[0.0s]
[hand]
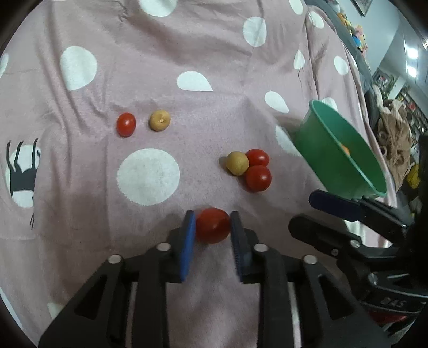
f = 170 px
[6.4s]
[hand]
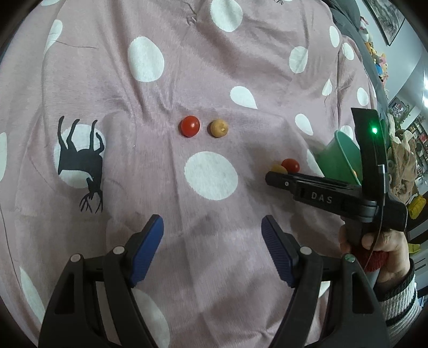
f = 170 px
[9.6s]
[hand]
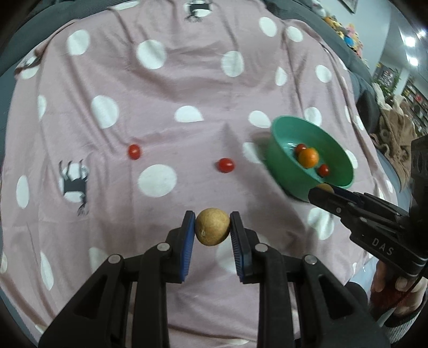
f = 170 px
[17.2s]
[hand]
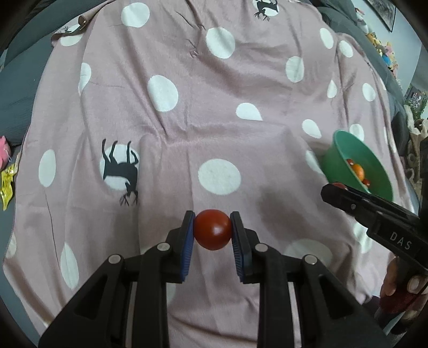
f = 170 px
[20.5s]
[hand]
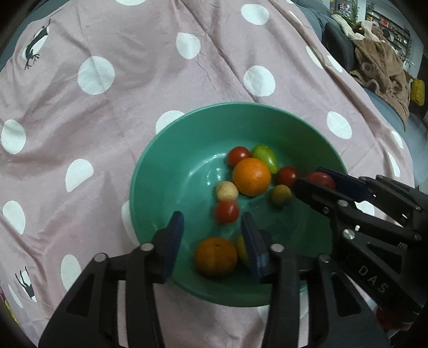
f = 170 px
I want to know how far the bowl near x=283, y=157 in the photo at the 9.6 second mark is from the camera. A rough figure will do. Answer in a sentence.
The camera is separated from the bowl near x=283, y=157 in the photo at the 9.6 second mark by 24 cm.
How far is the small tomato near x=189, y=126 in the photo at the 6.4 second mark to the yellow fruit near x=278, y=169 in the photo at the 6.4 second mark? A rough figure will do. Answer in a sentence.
The estimated distance from the yellow fruit near x=278, y=169 in the photo at the 6.4 second mark to the small tomato near x=189, y=126 in the photo at the 6.4 second mark is 14 cm.
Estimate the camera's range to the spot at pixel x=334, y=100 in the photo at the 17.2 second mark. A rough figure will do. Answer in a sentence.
The distance from the camera to the spot at pixel x=334, y=100 in the photo at the 17.2 second mark comes out to 40 cm.
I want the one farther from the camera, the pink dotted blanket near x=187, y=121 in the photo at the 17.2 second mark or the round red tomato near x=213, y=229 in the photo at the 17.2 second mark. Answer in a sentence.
Between the round red tomato near x=213, y=229 in the photo at the 17.2 second mark and the pink dotted blanket near x=187, y=121 in the photo at the 17.2 second mark, the one that lies farther from the camera is the pink dotted blanket.
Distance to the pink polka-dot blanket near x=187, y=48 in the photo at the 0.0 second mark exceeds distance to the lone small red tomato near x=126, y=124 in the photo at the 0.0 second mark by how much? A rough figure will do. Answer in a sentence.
With the lone small red tomato near x=126, y=124 in the photo at the 0.0 second mark set to zero depth, the pink polka-dot blanket near x=187, y=48 in the photo at the 0.0 second mark sits at 4 cm.
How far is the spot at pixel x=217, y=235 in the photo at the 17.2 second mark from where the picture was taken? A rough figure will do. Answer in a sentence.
In camera coordinates, the spot at pixel x=217, y=235 in the photo at the 17.2 second mark has a depth of 10 cm.
